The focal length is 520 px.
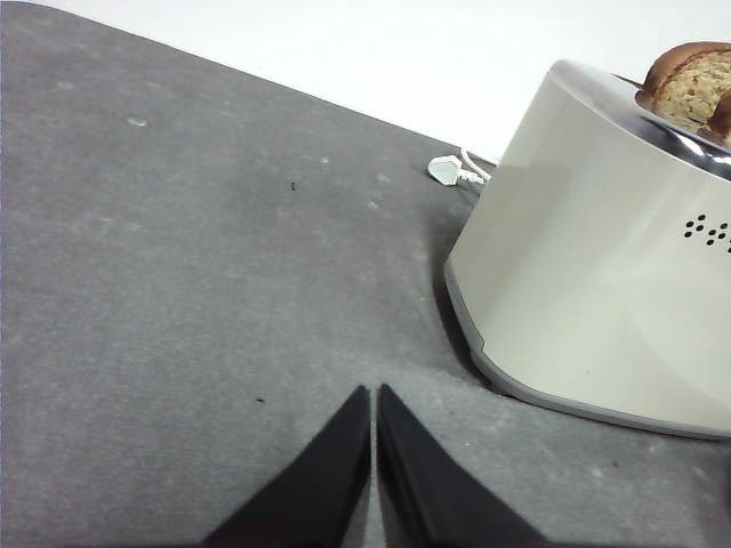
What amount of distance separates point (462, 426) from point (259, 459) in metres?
0.121

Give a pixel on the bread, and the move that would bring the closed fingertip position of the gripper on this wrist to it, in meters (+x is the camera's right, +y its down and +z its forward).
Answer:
[691,86], offset (0.191, -0.144, 0.192)

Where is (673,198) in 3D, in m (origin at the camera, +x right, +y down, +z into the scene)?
(0.138, -0.035, 0.242)

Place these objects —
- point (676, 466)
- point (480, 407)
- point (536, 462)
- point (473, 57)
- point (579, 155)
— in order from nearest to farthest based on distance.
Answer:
point (579, 155)
point (536, 462)
point (480, 407)
point (676, 466)
point (473, 57)

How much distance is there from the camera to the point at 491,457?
29.0 centimetres

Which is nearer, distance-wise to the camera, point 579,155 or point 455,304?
point 579,155

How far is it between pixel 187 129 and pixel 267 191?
4.42 inches

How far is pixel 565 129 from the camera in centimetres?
28.3

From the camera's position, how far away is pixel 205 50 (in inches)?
26.09

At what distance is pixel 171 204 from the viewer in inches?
14.94

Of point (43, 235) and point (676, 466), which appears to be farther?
point (676, 466)

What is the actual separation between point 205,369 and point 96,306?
0.226 ft

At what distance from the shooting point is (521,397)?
325 millimetres

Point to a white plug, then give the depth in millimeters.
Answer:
[448,170], 613 millimeters

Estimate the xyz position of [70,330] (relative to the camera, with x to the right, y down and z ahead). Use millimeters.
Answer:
(-151, 28, 259)

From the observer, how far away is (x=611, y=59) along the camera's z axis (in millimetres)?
711

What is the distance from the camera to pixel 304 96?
692mm

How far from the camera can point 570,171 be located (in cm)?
27.4

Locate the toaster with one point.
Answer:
(594, 275)

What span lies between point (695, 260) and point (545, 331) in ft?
0.269
